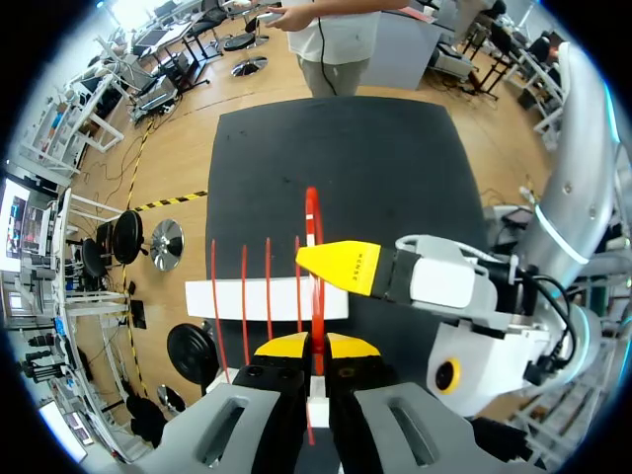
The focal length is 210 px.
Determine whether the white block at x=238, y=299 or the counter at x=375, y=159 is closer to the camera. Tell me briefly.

Pretty sure it's the white block.

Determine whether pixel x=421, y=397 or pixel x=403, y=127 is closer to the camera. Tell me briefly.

Pretty sure it's pixel x=421, y=397.

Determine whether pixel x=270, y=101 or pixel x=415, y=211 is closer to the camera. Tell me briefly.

Pretty sure it's pixel x=415, y=211.

